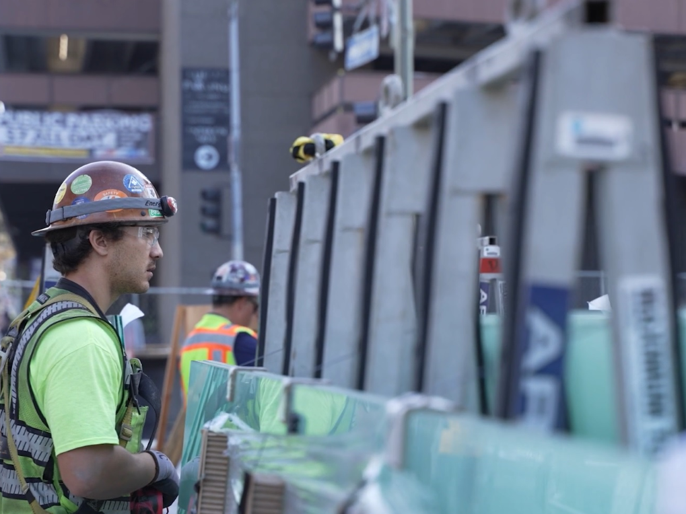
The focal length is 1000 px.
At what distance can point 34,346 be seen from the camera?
9.49ft

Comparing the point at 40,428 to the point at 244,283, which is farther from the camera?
the point at 244,283

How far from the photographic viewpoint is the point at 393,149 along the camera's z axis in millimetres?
1850

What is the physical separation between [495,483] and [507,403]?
240mm

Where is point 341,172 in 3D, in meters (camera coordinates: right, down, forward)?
(0.00, -0.19, 2.22)

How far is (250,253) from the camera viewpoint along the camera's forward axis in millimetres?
26426

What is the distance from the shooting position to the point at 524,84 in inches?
52.6

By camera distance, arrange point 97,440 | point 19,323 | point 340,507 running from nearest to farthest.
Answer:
point 340,507, point 97,440, point 19,323

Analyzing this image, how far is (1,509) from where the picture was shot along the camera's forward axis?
311cm

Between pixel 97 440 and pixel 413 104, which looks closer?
pixel 413 104

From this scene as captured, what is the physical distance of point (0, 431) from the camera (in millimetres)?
3238

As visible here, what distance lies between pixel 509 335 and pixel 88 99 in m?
28.3

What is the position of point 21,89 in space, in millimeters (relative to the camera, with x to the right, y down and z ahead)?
(-8827, -4604, 27925)

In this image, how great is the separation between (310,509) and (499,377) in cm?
57

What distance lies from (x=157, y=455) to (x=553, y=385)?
6.64 feet

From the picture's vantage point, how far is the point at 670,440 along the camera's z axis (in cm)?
128

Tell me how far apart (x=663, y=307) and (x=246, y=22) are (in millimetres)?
26283

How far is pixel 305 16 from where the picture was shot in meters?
26.7

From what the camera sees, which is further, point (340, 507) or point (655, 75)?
point (340, 507)

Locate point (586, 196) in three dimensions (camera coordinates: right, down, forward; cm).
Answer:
(36, -9, 146)

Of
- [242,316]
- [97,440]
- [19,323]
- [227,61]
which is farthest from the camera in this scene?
[227,61]

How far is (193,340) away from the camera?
288 inches

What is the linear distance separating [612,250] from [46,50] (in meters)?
35.7
